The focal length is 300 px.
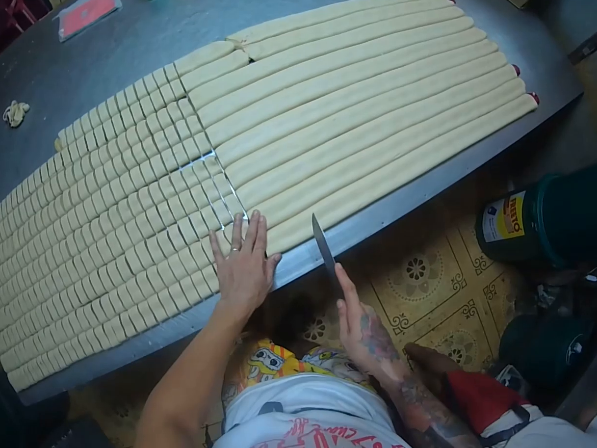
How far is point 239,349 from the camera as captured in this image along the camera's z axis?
0.650 meters

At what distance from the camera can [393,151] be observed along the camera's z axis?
0.622 meters

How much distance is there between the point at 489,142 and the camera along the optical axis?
65.7 cm

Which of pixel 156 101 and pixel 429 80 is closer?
pixel 156 101

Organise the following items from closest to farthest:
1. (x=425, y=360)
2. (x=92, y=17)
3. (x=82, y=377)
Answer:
1. (x=82, y=377)
2. (x=92, y=17)
3. (x=425, y=360)

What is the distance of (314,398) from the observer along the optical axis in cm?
42.3

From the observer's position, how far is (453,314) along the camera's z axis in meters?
1.375

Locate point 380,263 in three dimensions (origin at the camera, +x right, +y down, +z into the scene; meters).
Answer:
(0.392, 0.193, 1.413)

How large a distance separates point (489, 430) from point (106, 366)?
0.917m

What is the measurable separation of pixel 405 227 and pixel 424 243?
5.37 inches

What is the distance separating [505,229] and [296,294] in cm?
101.8

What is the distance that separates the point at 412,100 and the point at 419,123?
64 mm

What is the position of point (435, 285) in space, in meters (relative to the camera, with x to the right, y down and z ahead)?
(0.691, 0.314, 1.397)

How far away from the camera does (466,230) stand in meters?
1.443

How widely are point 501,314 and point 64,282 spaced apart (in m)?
1.896

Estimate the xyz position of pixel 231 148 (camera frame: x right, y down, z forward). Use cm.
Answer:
(-13.8, -15.3, 59.6)

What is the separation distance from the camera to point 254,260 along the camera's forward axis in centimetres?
53.8

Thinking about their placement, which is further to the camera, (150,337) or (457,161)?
(457,161)

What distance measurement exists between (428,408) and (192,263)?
490 millimetres

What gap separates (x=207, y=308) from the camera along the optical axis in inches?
22.39

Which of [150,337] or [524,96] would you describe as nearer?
[150,337]

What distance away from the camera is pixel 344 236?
0.609 m

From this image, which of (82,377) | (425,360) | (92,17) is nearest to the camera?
(82,377)
